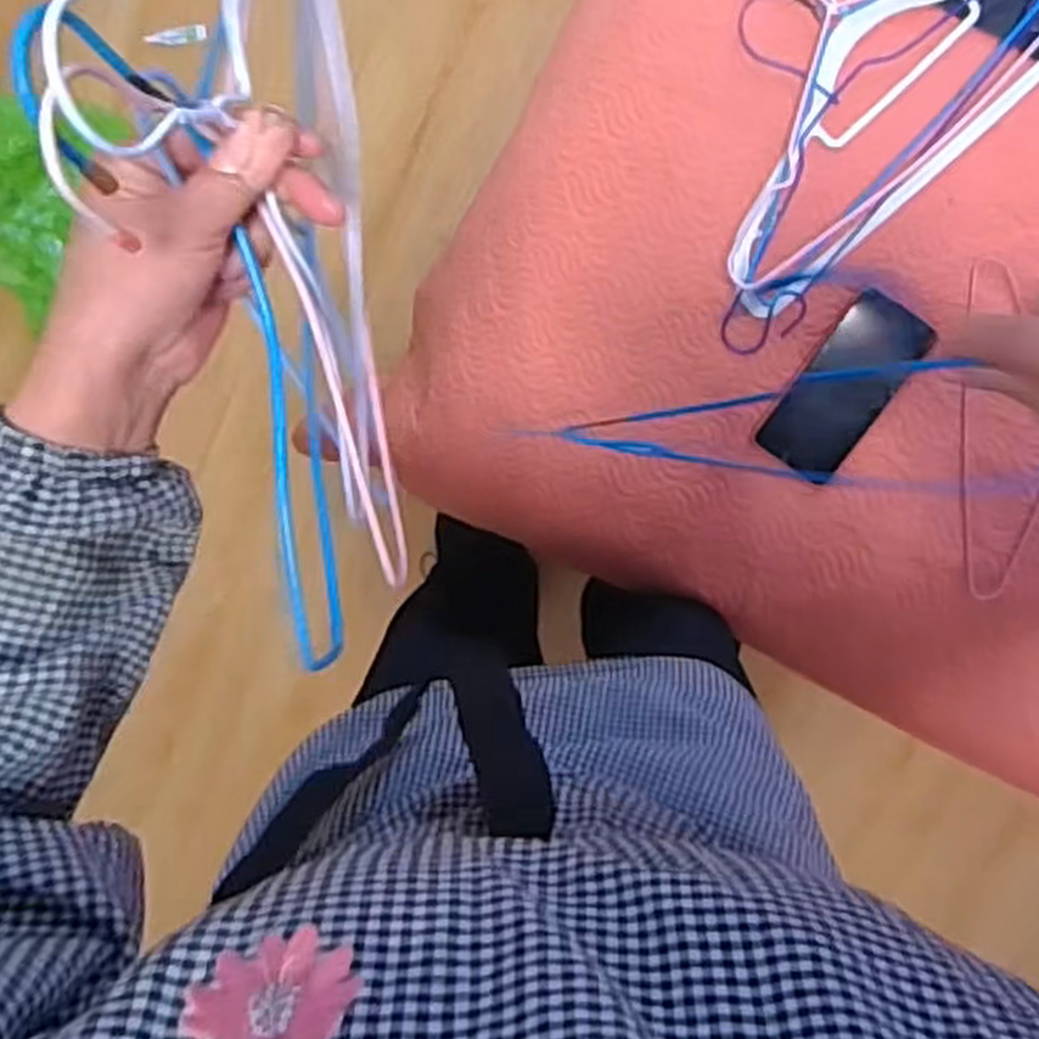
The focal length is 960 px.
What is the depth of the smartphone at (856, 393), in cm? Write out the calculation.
Edge pixels: (904, 308), (784, 466)
Actual span parallel to the image plane ~ 16.5 cm
Apparent span = sqrt((904 - 784)**2 + (466 - 308)**2) = 198 px
Depth = focal length * actual span / apparent span = 960 * 16.5 / 198 = 80.0 cm
